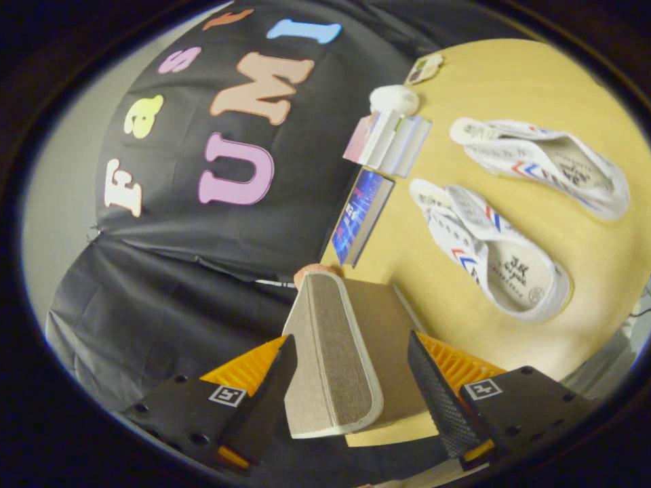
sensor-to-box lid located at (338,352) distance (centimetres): 20.9
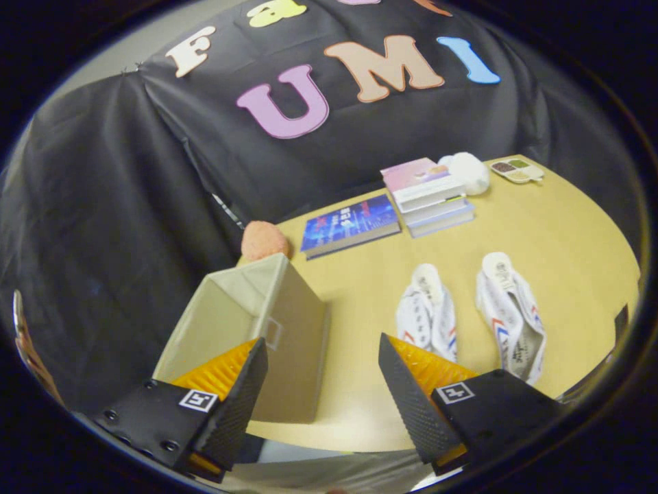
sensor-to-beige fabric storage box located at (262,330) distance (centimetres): 22.9
